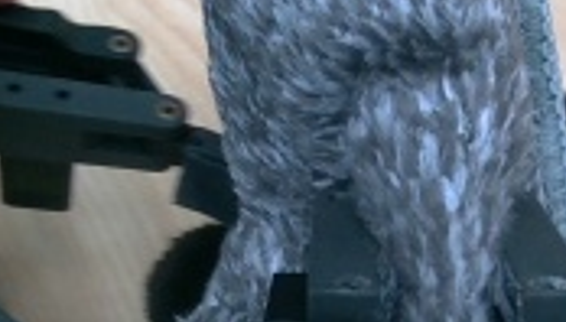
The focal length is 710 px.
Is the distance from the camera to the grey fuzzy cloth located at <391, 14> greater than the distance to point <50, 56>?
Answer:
Nope.
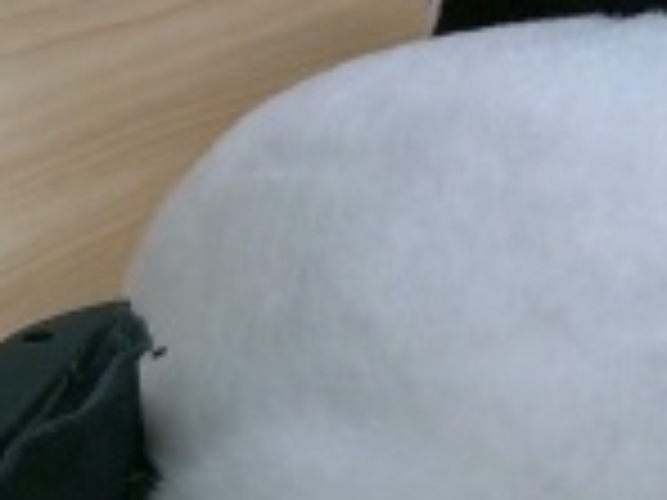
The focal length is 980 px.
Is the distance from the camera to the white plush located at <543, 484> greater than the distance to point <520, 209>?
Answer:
Nope.
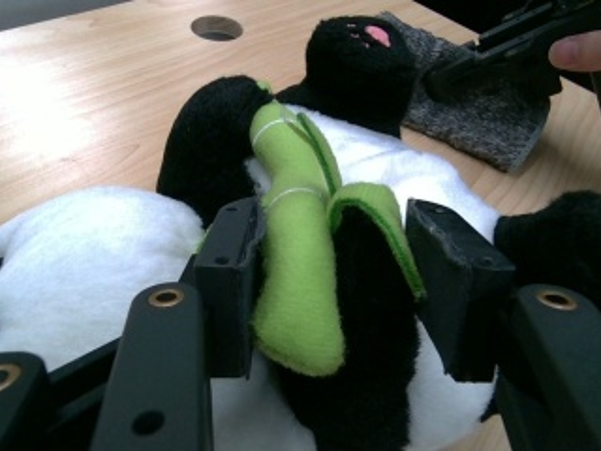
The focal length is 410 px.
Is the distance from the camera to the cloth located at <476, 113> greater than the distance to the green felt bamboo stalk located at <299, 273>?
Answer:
Yep.
